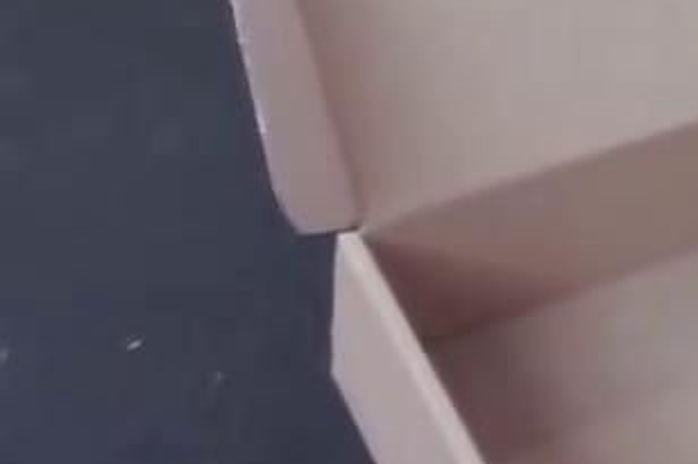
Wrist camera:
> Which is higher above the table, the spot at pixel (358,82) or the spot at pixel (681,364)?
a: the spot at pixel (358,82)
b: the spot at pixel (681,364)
a
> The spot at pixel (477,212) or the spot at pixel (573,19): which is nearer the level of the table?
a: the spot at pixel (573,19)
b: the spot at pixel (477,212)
b
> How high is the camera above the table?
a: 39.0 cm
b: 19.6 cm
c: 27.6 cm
a
